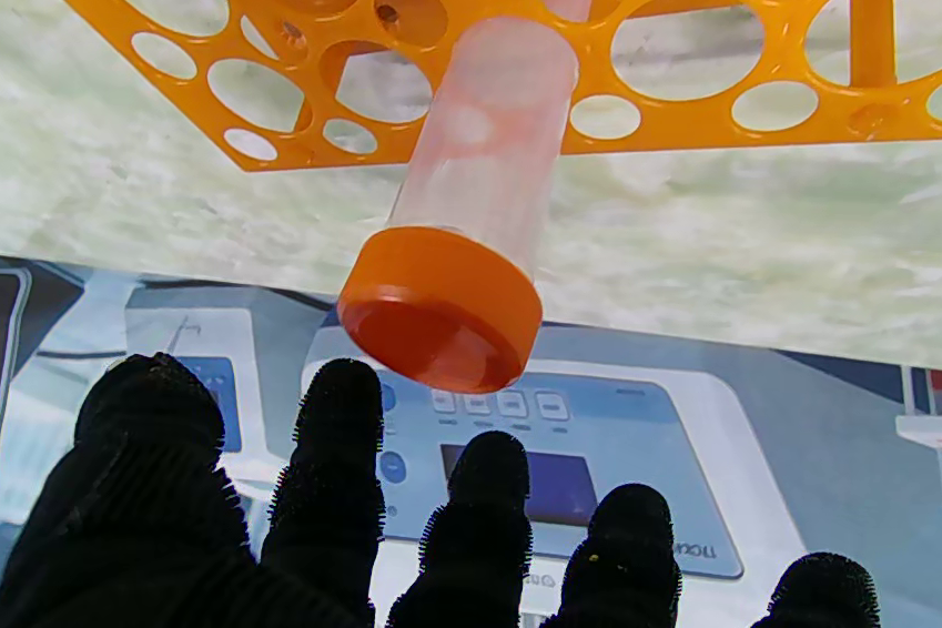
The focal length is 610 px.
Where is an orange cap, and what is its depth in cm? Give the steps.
Position in the image: (441, 305)
Opposite edges: (350, 272), (532, 344)
Size in the image = sqrt((532 - 350)**2 + (344 - 272)**2) = 196 px
Real size ~ 3.2 cm
Distance = focal length * real size / size in the image = 610 * 3.2 / 196 = 10.0 cm
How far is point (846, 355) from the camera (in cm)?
36.2
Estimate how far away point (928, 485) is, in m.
0.543
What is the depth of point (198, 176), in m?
0.328
